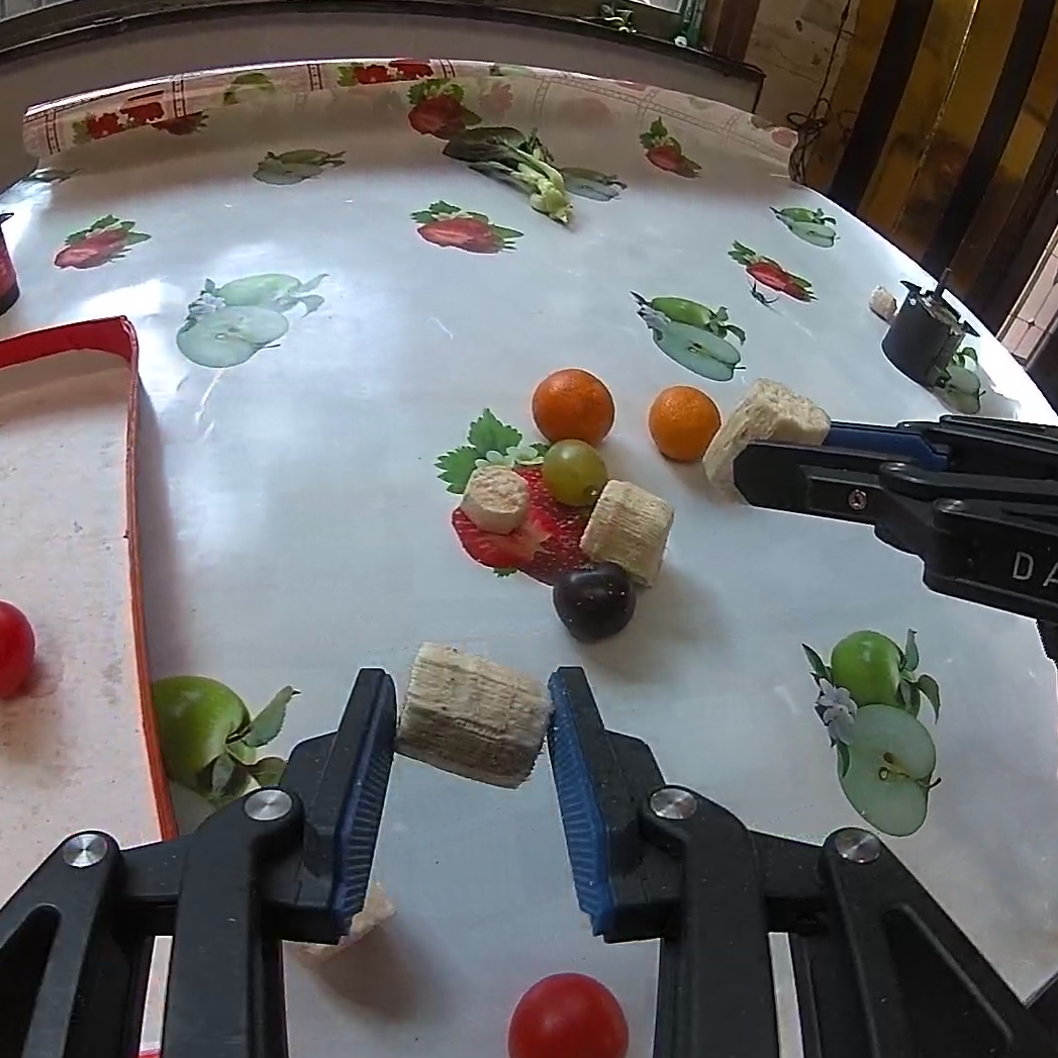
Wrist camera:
If a fog effect that thickens with distance were added to this image, which of the red tomato at 569,1032 or the beige chunk at 631,521 would stay more clearly visible?
The red tomato

If you slide a card upward over the picture from the bottom, which of the red tomato at 569,1032 or the orange at 681,420 disappears sooner?
The red tomato

Reading the image from its top edge downward, does the red tomato at 569,1032 come after the orange at 681,420?
Yes

